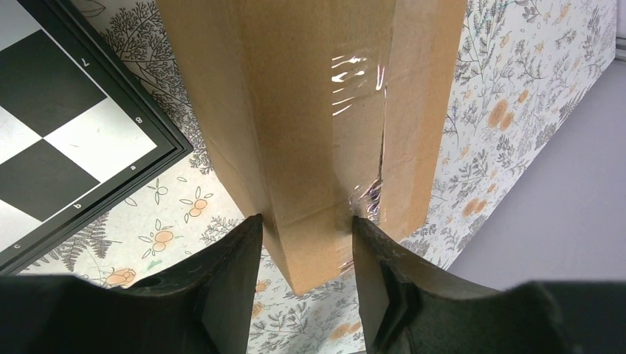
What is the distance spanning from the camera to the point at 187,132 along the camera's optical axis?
20.9 cm

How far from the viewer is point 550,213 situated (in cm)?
58.2

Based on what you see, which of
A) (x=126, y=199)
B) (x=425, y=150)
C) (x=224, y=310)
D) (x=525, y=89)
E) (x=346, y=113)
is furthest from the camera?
(x=525, y=89)

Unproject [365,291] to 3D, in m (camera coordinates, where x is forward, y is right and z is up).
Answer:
(0.103, 0.017, -0.036)

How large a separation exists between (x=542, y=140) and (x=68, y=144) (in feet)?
2.257

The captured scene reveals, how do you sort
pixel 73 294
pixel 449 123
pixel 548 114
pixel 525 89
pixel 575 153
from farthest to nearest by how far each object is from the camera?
1. pixel 575 153
2. pixel 548 114
3. pixel 525 89
4. pixel 449 123
5. pixel 73 294

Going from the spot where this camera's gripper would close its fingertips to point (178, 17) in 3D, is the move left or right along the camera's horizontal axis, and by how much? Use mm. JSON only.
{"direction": "left", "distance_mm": 55}

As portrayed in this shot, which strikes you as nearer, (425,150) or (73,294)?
(73,294)

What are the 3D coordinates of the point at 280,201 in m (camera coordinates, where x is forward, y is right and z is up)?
(0.117, -0.013, -0.008)

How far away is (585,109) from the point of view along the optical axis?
586mm

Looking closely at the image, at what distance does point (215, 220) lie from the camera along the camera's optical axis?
0.260 meters

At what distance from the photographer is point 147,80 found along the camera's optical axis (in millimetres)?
181

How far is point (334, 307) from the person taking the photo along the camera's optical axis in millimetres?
458

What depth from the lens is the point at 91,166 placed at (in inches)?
6.65

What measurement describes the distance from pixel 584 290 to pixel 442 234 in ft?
1.795

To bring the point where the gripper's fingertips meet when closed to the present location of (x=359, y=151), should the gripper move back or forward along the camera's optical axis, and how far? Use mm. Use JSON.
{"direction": "back", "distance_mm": 25}

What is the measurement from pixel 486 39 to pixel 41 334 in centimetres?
40.4

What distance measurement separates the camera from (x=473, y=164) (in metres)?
0.467

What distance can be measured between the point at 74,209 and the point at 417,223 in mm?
196

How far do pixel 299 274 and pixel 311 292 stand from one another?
0.892 ft

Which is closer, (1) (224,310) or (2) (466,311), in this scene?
(2) (466,311)

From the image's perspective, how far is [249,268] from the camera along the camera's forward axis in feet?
0.320

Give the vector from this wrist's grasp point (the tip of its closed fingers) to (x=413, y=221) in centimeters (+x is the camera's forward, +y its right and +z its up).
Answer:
(3.4, 5.9, -0.5)

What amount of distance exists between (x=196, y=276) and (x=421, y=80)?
106mm

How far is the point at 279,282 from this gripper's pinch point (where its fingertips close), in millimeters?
227

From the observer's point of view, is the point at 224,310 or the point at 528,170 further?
the point at 528,170

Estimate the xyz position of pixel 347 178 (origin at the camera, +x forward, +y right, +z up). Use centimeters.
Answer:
(12.9, 1.3, 0.1)
